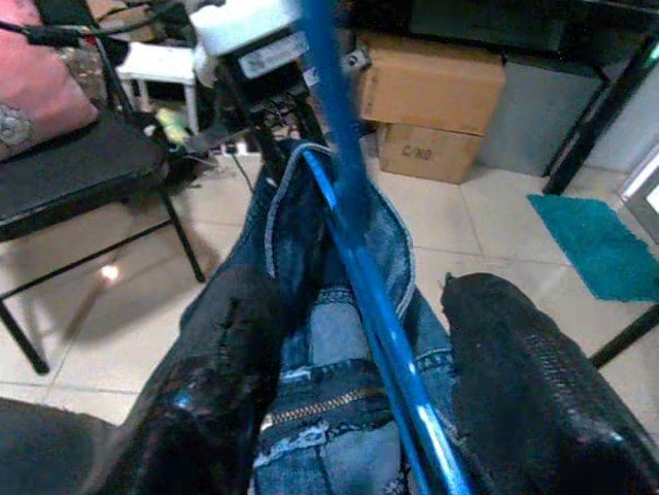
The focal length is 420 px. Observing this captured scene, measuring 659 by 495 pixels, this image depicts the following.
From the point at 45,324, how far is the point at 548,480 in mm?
1210

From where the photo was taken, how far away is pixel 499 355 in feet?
0.238

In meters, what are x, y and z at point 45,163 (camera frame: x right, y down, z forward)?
(-0.580, -0.159, 0.850)

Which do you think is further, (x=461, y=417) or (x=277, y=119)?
(x=277, y=119)

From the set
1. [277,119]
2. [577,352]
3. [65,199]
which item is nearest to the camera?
[577,352]

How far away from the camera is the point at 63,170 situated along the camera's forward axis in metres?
0.843

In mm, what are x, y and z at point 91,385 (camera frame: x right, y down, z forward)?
(-520, 315, 905)

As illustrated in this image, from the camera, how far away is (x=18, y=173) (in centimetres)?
82.4

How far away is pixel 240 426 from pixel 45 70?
100.9 centimetres

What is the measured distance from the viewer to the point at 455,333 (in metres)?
0.091

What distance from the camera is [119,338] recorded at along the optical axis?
1007mm

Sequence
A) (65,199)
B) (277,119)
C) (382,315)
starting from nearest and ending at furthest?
(382,315), (277,119), (65,199)

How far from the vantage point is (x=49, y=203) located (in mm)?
784

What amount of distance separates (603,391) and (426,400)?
0.141ft

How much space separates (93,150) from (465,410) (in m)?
0.997

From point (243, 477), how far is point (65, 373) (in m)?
1.057

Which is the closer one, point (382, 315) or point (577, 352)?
point (577, 352)

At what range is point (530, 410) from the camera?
62 mm

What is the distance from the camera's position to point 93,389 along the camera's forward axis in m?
0.902

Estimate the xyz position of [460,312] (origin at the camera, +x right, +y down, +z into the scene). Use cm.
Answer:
(2.9, 1.6, 9.2)

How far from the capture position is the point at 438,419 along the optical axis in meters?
0.097
